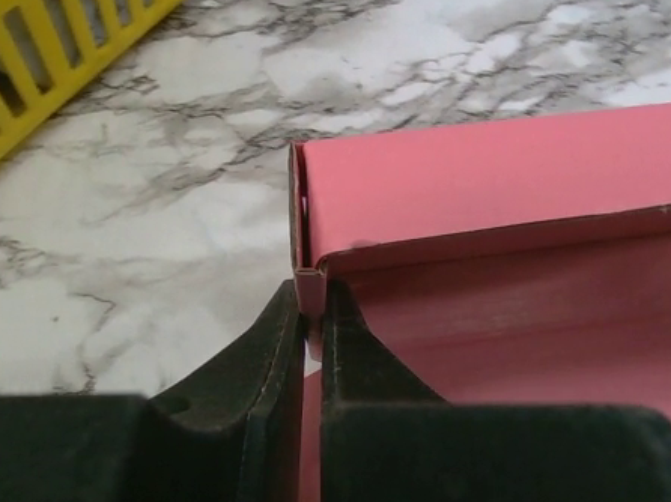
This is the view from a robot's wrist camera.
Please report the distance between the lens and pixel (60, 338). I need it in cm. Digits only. 20.3
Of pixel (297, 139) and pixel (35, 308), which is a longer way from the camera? pixel (297, 139)
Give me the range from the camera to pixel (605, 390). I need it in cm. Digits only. 16.3
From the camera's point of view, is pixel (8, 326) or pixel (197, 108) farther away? pixel (197, 108)
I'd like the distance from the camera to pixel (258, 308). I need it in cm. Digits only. 20.7
